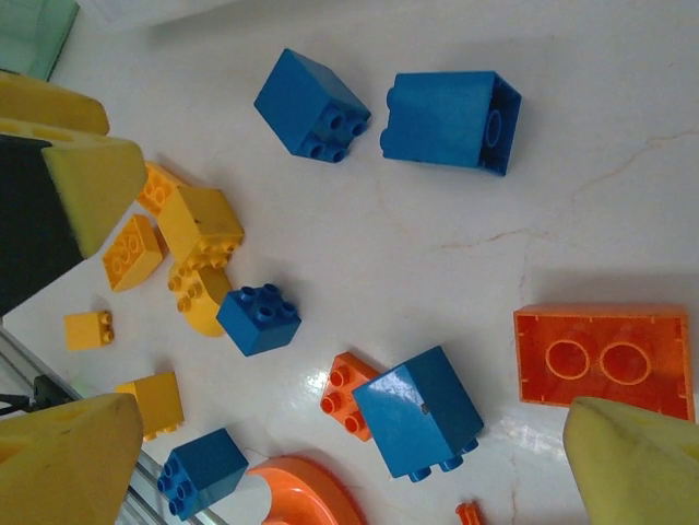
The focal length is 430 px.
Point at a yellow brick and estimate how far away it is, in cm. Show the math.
Position in the image: (89, 330)
Edge pixels: (86, 312), (90, 348)
Size in pixels = √((90 − 86)² + (348 − 312)²) = 36 px
Actual size ≈ 3.2 cm
Depth = focal length × actual size ÷ size in pixels = 430 × 3.2 ÷ 36 = 38.2 cm
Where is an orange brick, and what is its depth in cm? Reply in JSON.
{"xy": [615, 352], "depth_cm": 13.3}
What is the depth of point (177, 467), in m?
0.257
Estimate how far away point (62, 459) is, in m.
0.070
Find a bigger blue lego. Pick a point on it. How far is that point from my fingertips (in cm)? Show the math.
Where the fingertips would meet: pixel (353, 416), depth ≈ 9.4 cm
Bigger blue lego: pixel (423, 420), depth ≈ 16.1 cm
Ahead = object depth − fingertip depth = 16.1 − 9.4 = 6.7 cm
Right of the fingertips ≈ 2.7 cm
Down from the fingertips ≈ 2.6 cm
Straight-line distance = √(ahead² + right² + down²) = √(6.7² + 2.7² + 2.6²) = 7.7 cm
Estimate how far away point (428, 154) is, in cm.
15.4
